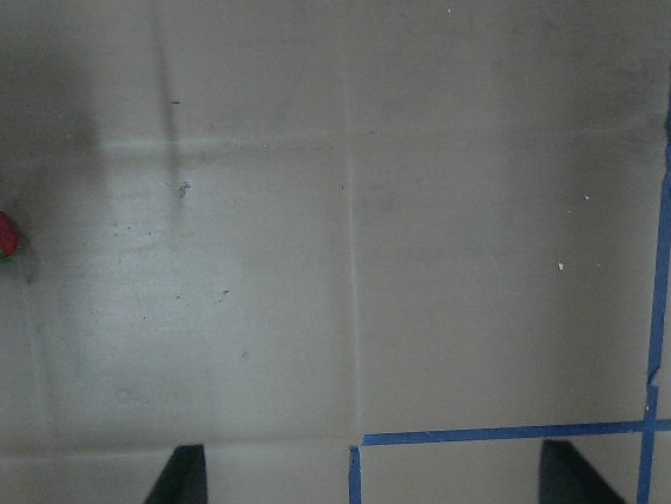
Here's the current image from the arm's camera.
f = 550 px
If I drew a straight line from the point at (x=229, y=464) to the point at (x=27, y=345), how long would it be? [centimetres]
18.4cm
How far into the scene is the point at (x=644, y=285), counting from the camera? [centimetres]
41.5cm
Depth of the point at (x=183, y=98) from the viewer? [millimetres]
386mm
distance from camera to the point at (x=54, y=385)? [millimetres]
429mm
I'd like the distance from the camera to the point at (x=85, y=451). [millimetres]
441mm
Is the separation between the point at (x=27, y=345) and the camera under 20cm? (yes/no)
no
